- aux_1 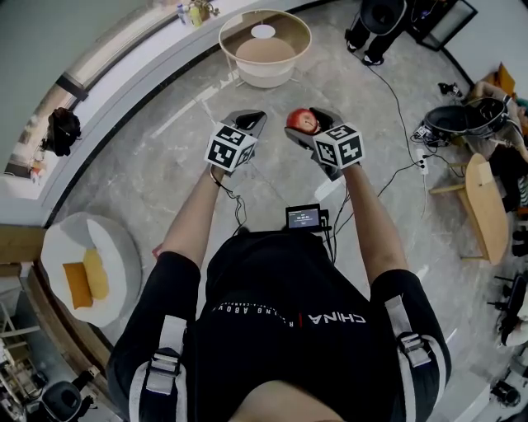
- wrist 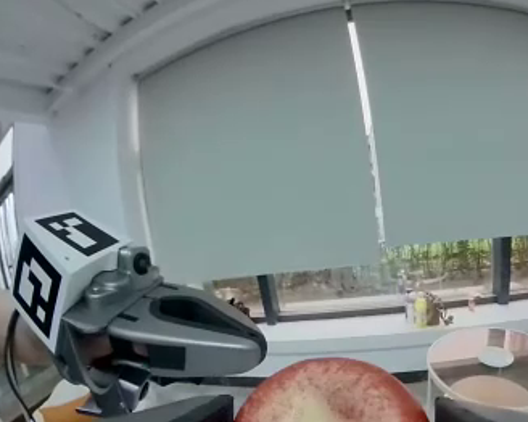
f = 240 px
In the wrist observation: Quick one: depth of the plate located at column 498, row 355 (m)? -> 0.60
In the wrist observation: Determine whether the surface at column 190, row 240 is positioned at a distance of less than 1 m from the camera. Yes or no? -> no
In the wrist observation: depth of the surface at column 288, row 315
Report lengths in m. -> 1.76
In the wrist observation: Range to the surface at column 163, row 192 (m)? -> 2.08
